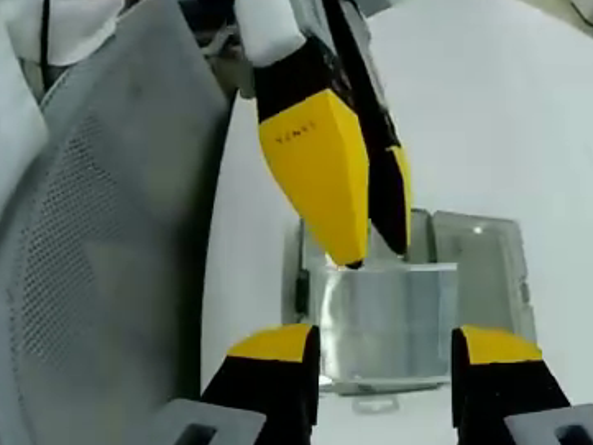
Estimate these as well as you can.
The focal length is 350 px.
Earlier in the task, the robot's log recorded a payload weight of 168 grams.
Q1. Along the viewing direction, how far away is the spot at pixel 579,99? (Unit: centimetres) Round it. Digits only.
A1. 48

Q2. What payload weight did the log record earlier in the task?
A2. The log recorded a payload weight of 168 grams.

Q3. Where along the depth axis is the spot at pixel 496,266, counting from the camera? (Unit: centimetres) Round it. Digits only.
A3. 31

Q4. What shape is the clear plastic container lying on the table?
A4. The clear plastic container is rectangular.

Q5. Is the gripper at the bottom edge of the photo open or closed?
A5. The gripper is open, with its two fingers apart.

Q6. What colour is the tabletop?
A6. The tabletop is white.

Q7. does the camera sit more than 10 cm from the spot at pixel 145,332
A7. yes

